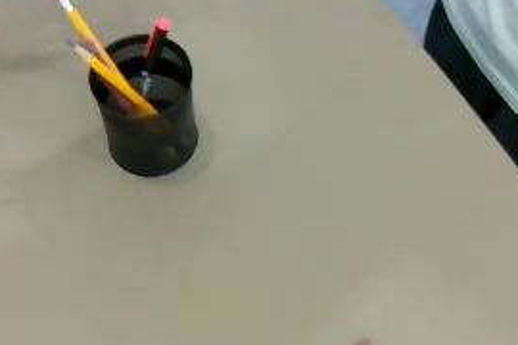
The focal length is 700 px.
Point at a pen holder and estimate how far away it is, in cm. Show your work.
Pixel: (148, 146)
Edges: (136, 35), (149, 174)
Span in pixels = sqrt((149 - 136)^2 + (174 - 35)^2) = 140 px
Real span ≈ 12.0 cm
Depth = focal length * real span / span in pixels = 700 * 12.0 / 140 = 60.0 cm
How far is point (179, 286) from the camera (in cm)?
56.8
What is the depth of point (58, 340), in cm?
54.7
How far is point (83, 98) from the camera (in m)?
0.644
